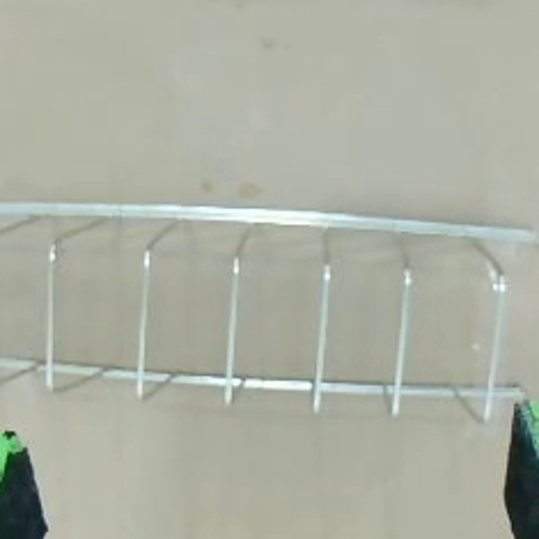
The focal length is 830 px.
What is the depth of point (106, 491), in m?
0.46
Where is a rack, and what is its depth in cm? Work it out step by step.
Pixel: (361, 255)
Opposite edges: (233, 405), (248, 208)
Size in pixels = sqrt((248 - 233)^2 + (405 - 208)^2) = 198 px
True size: about 10.8 cm
Distance from the camera = focal length * true size / size in pixels = 830 * 10.8 / 198 = 45.3 cm
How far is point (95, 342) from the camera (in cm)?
45.2
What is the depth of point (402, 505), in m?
0.45
